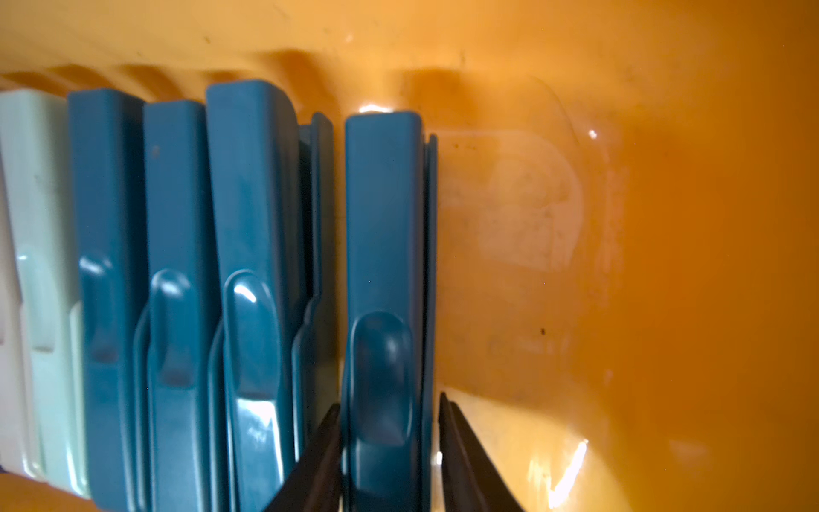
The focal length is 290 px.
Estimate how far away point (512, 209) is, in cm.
9.8
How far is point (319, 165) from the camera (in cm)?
9.2
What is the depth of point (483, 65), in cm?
8.4
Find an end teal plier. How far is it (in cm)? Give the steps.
Location: (381, 248)
Edge pixels: (347, 311), (427, 312)
Apparent size = √((427 - 347)² + (312 - 311)²) = 80 px
Actual size ≈ 2.3 cm
Distance from the camera = focal length · actual size / apparent size = 290 · 2.3 / 80 = 8.3 cm
